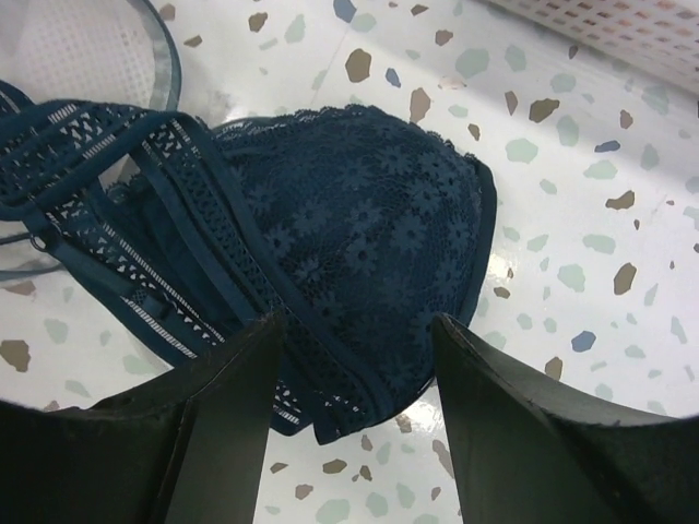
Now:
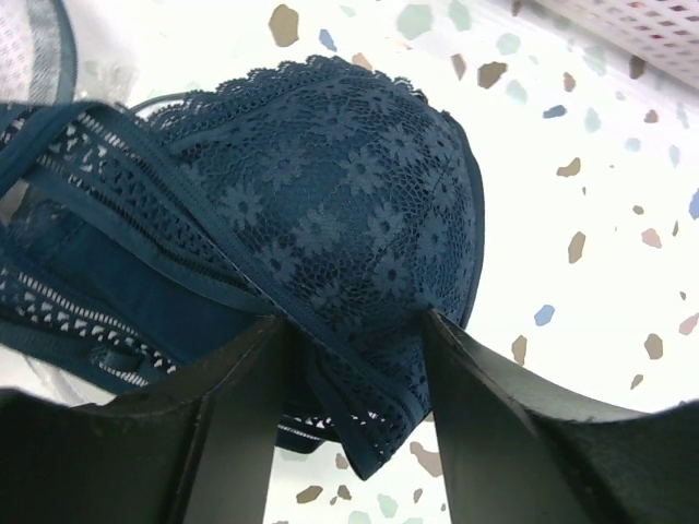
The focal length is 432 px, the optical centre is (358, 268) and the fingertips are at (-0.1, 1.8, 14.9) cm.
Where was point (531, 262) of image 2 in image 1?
[572, 287]
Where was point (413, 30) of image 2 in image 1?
[470, 70]
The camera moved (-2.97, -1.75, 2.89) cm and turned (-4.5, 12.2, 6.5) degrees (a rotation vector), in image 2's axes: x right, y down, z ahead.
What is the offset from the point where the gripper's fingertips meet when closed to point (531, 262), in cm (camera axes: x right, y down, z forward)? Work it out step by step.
Same point in image 1: (572, 287)
Lens distortion: small
Corrected for the turn = (572, 287) rotated by (4.5, -12.2, -6.5) degrees = (466, 235)
Parallax in x = 466 - 531 = -65 px
Pixels from centre = 466 - 358 = 108 px
Depth = (focal length * move right - pixels from centre * move ahead) / parallax = (432 * (-2.97) - 108 * 2.89) / (-65) = (-1283.04 - 312.12) / (-65) = -1595.16 / (-65) = 24.5 cm
Right of the camera = (x - centre x) * depth / focal length = (531 - 358) * 24.5 / 432 = 9.8 cm
Down from the camera = (y - centre y) * depth / focal length = (262 - 268) * 24.5 / 432 = -0.3 cm
Offset = (right, down, depth) - fingertips = (9.8, -0.3, 24.5) - (-0.1, 1.8, 14.9) = (9.9, -2.1, 9.6) cm
Between the fingers? no
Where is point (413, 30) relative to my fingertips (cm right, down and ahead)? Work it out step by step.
Same point in image 1: (470, 70)
Lens distortion: small
Corrected for the turn = (470, 70) rotated by (4.5, -12.2, -6.5) degrees = (353, 27)
Parallax in x = 353 - 413 = -60 px
Pixels from centre = 353 - 358 = -5 px
Depth = (focal length * move right - pixels from centre * move ahead) / parallax = (432 * (-2.97) - (-5) * 2.89) / (-60) = (-1283.04 - (-14.45)) / (-60) = -1268.59 / (-60) = 21.1 cm
Right of the camera: about 2.7 cm
Down from the camera: about -11.8 cm
Offset = (right, down, depth) - fingertips = (2.7, -11.8, 21.1) - (-0.1, 1.8, 14.9) = (2.8, -13.6, 6.2) cm
Between the fingers? no
